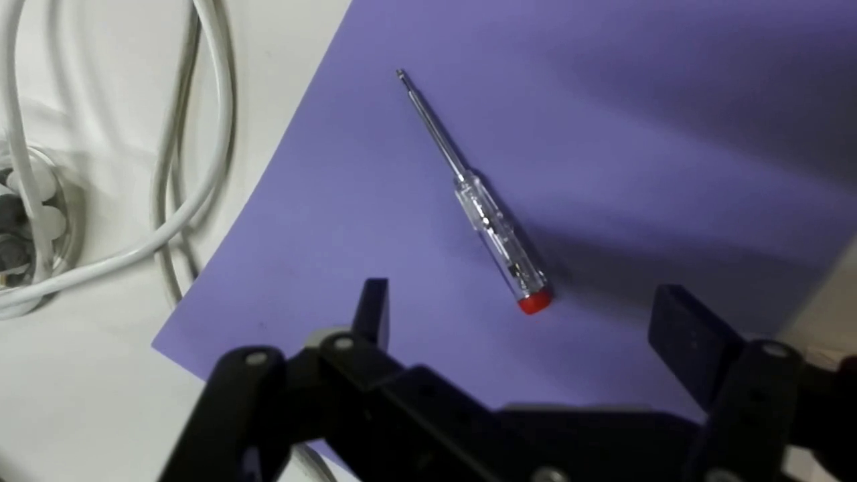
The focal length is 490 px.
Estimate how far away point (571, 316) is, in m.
0.24
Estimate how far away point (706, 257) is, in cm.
22.3
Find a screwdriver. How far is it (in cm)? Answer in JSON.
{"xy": [499, 233], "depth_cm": 23.9}
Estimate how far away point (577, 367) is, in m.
0.24
